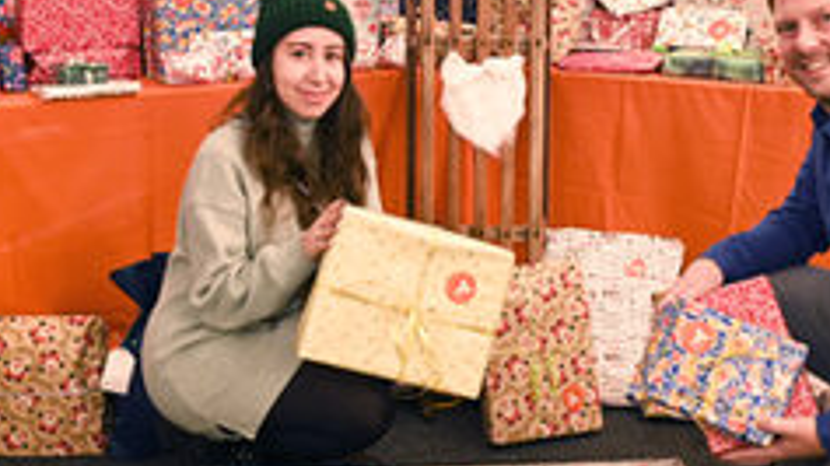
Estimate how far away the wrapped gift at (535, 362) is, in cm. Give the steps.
Edge pixels: (526, 264), (548, 440)
Physical span ≈ 37.9 cm
Span in pixels = sqrt((548 - 526)^2 + (440 - 264)^2) = 177 px
Focal length ≈ 1300 px
Depth = focal length * physical span / span in pixels = 1300 * 37.9 / 177 = 278.4 cm
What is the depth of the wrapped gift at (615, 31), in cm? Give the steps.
Edge pixels: (583, 28), (657, 28)
Physical span ≈ 19.3 cm
Span in pixels = 657 - 583 = 74 px
Depth = focal length * physical span / span in pixels = 1300 * 19.3 / 74 = 339.1 cm
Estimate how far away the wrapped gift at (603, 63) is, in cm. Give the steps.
Edge pixels: (559, 61), (662, 61)
Physical span ≈ 25.5 cm
Span in pixels = 662 - 559 = 103 px
Depth = focal length * physical span / span in pixels = 1300 * 25.5 / 103 = 321.8 cm
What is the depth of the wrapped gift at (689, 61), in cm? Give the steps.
Edge pixels: (662, 61), (716, 64)
Physical span ≈ 13.1 cm
Span in pixels = sqrt((716 - 662)^2 + (64 - 61)^2) = 54 px
Depth = focal length * physical span / span in pixels = 1300 * 13.1 / 54 = 315.4 cm
